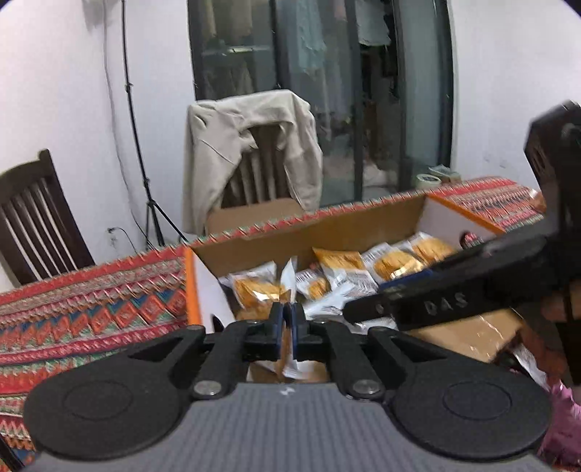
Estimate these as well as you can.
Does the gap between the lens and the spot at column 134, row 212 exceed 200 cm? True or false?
False

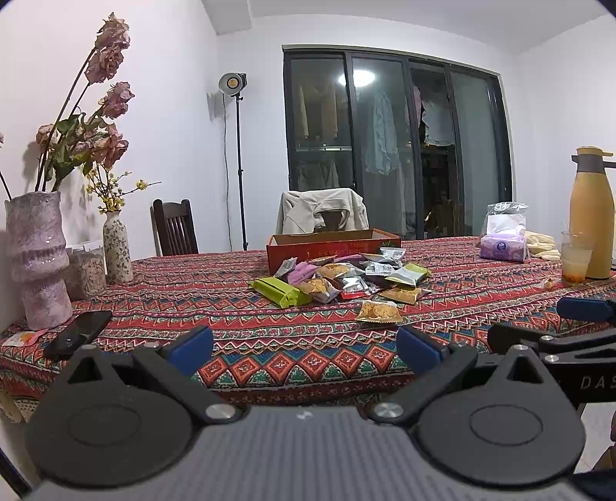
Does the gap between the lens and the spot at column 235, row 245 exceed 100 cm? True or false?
True

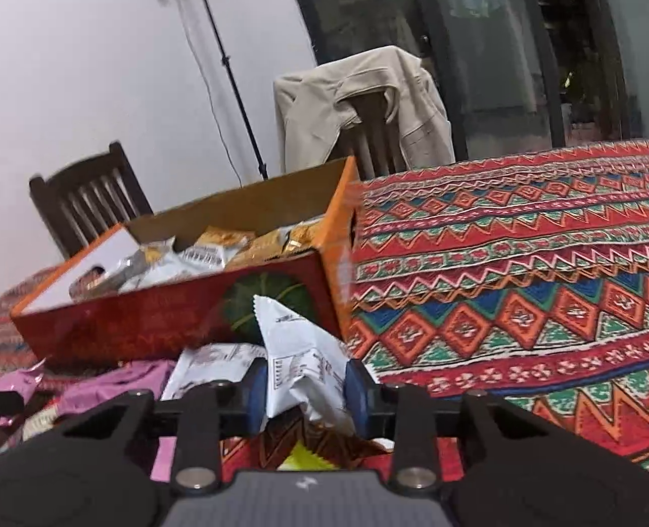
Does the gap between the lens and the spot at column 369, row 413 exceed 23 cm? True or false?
False

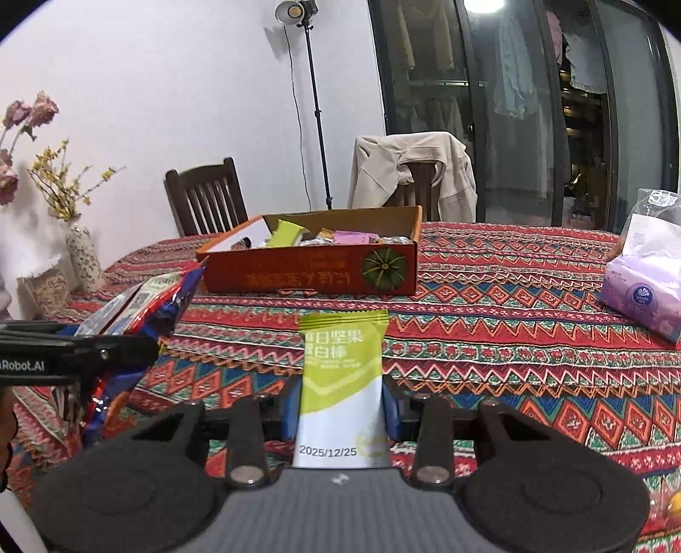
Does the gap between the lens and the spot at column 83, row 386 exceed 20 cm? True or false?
False

